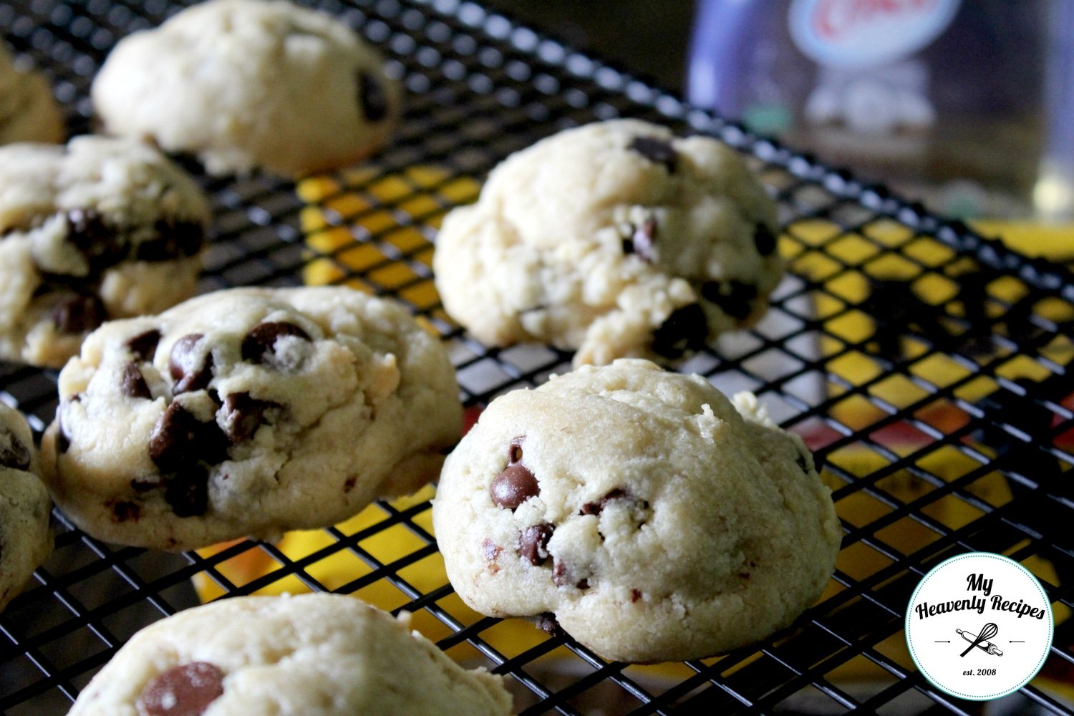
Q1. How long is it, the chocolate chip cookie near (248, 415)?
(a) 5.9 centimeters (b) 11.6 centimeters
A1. (a) 5.9 centimeters

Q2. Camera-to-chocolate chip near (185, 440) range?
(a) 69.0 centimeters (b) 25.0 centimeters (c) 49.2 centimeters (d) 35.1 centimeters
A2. (b) 25.0 centimeters

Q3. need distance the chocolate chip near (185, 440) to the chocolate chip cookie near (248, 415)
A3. 0.9 centimeters

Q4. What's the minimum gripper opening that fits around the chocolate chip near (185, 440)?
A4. 1.1 centimeters

